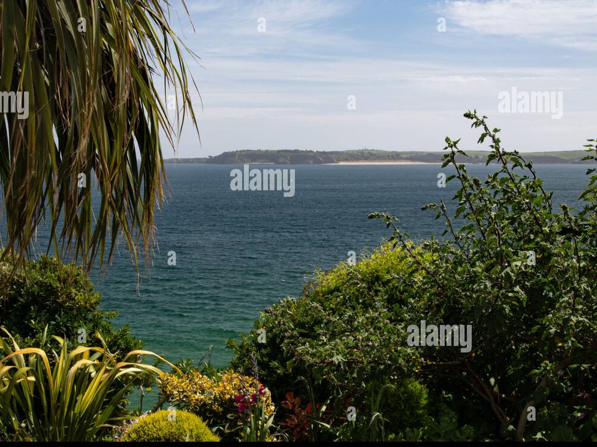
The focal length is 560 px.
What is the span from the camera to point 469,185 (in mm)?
3155

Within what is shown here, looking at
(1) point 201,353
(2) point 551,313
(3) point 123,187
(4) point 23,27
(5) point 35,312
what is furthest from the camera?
(1) point 201,353

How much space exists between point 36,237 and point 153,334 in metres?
16.0

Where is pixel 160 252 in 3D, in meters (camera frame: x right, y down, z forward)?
(-9.74, 2.07, 38.96)

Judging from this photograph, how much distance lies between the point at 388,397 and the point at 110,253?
1777mm

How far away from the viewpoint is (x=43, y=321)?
4.40 metres

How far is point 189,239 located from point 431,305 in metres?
41.4

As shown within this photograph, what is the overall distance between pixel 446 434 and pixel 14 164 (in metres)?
2.46

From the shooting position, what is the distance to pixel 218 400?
3.52m

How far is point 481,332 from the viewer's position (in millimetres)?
3108

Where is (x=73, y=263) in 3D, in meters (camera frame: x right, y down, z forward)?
(-1.31, 0.24, 3.20)

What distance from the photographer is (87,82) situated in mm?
2501

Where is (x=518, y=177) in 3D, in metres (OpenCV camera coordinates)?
(1.27, -0.27, 3.33)

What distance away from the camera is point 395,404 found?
3.17 metres

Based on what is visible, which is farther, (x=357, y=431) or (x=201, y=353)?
(x=201, y=353)

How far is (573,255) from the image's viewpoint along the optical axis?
125 inches

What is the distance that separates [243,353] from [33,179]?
1960mm

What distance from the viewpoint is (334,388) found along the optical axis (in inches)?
136

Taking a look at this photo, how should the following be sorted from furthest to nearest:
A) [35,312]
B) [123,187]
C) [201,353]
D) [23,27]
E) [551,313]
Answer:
1. [201,353]
2. [35,312]
3. [123,187]
4. [551,313]
5. [23,27]

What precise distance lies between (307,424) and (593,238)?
1.91m

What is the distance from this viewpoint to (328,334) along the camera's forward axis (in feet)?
11.0

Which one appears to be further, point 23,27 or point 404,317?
point 404,317

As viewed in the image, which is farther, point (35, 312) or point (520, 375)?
point (35, 312)
